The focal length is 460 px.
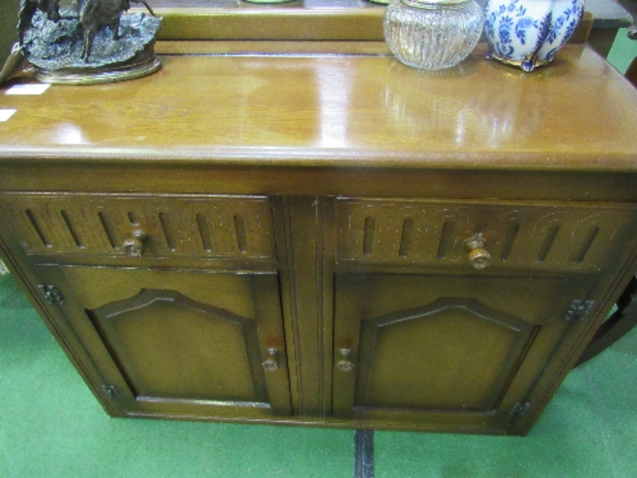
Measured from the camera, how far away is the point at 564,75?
2.15 ft

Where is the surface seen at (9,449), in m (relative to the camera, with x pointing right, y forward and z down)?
(-0.63, 0.94, 0.43)

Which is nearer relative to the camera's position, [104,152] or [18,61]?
[104,152]

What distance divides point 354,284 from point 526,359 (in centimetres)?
34

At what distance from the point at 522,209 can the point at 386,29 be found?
0.33 metres

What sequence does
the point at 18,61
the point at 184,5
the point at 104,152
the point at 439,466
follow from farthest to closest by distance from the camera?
the point at 439,466
the point at 184,5
the point at 18,61
the point at 104,152

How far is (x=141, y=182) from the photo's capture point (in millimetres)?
550

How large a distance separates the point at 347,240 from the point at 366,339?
0.73 ft

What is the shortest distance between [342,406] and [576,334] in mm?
430

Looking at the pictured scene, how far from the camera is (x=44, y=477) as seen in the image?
90 centimetres

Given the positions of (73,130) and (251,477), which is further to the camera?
(251,477)

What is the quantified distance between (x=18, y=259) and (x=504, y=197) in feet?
2.17

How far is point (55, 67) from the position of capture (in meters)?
0.63

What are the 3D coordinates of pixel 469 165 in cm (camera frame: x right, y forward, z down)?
(16, 50, -8)

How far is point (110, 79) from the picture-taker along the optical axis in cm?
65

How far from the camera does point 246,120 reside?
1.84 ft

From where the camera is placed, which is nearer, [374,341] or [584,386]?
[374,341]

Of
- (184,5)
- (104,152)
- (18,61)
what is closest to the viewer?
(104,152)

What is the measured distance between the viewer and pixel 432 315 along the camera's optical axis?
0.70 meters

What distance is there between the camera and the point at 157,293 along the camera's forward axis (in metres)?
0.70

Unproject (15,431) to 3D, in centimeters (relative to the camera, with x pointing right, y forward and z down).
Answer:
(-64, 97, 40)

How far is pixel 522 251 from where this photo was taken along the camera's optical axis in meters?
0.59

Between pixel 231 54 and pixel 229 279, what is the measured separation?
35 cm
